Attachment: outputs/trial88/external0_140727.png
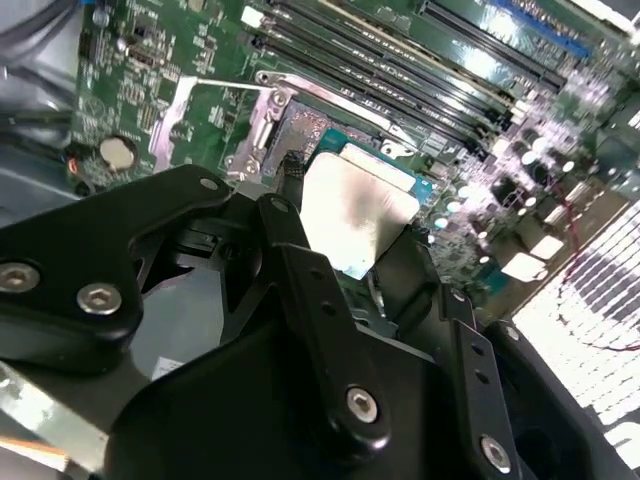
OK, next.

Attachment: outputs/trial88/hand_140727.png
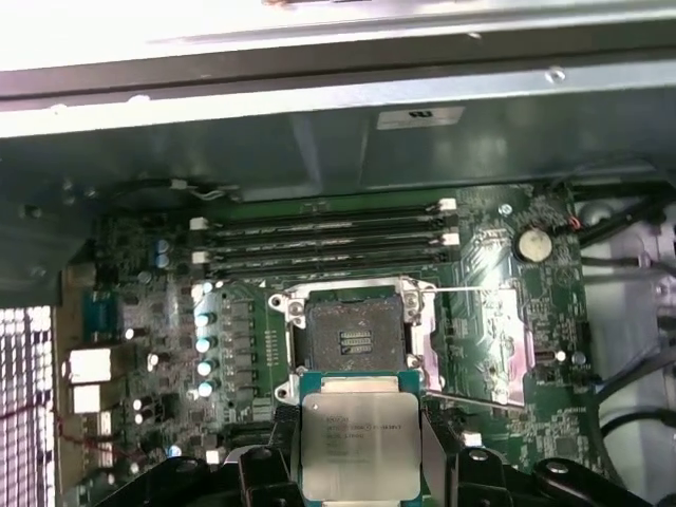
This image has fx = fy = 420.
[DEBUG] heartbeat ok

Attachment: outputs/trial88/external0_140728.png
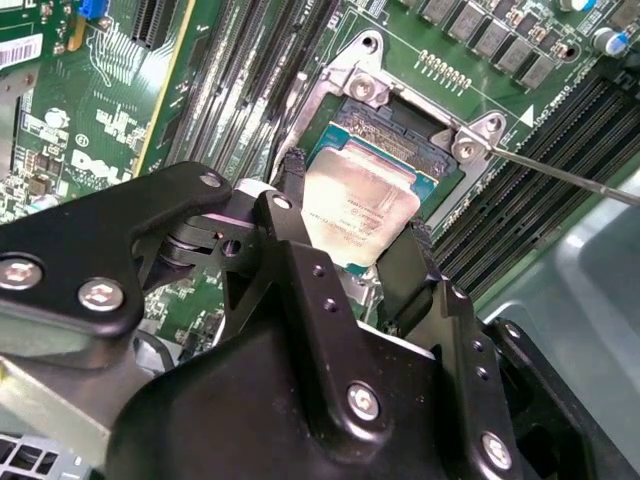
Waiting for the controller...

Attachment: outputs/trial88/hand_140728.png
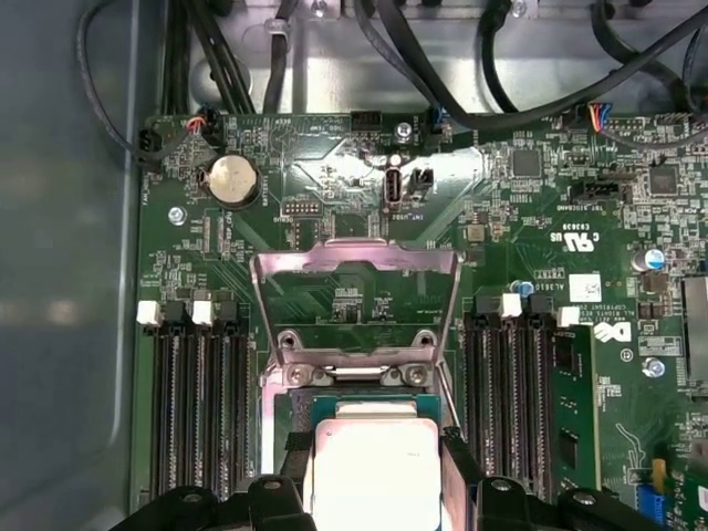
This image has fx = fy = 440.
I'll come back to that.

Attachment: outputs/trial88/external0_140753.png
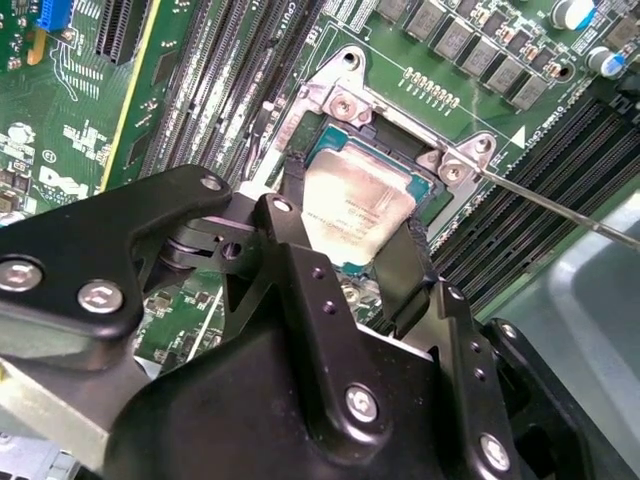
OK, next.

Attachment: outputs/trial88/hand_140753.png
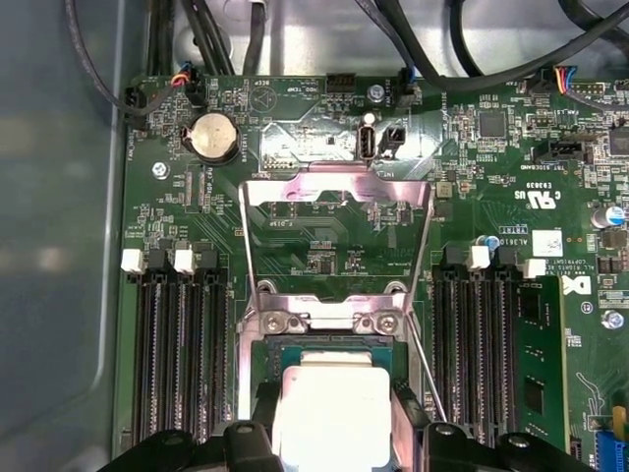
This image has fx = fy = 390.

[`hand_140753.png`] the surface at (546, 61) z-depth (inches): 6.5
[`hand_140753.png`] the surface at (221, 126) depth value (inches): 6.6
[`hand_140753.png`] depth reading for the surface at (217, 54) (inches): 7.3
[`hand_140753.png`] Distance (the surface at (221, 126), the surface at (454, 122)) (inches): 4.0
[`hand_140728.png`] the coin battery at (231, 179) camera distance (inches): 7.0
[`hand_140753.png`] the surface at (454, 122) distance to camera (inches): 6.8
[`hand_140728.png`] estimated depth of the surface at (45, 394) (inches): 5.1
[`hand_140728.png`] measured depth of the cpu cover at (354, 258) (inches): 7.1
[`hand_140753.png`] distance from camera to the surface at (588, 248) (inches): 6.6
